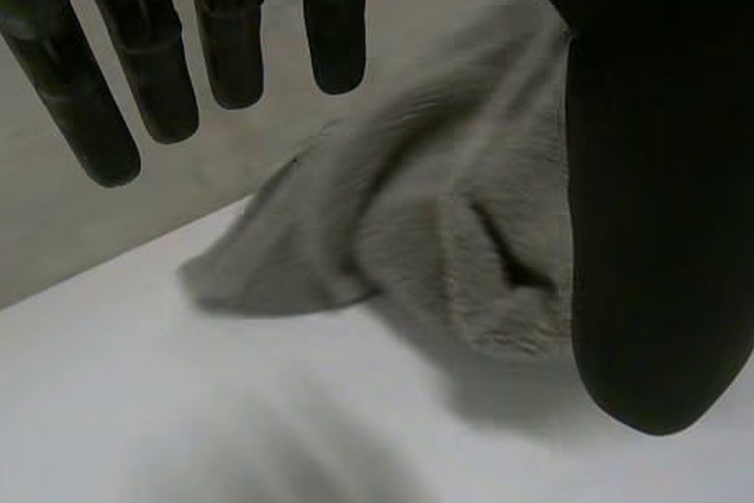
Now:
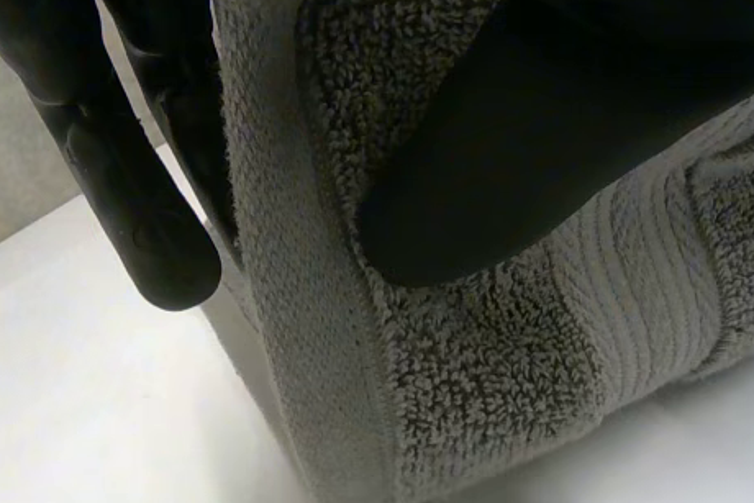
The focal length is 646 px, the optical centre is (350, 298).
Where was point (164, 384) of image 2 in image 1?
out of view
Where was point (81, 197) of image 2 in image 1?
out of view
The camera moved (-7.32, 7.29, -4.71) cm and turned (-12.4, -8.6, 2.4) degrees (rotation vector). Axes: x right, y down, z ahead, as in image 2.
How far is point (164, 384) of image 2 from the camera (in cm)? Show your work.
In image 1: out of view, so can't triangulate
Estimated depth ≈ 32.4 cm
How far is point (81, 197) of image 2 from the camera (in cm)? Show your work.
In image 1: out of view, so can't triangulate
Estimated depth ≈ 67.5 cm
